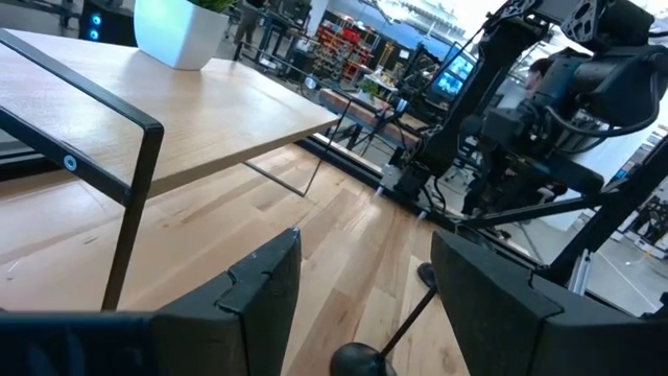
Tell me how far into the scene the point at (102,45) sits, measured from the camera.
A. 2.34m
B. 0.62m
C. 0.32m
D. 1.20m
C. 0.32m
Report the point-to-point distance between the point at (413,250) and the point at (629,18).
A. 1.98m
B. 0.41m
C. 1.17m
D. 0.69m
B. 0.41m
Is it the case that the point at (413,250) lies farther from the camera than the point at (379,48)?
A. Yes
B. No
B. No
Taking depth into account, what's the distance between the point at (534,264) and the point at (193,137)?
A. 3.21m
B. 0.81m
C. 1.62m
B. 0.81m
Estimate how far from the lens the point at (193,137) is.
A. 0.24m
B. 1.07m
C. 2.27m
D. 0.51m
A. 0.24m
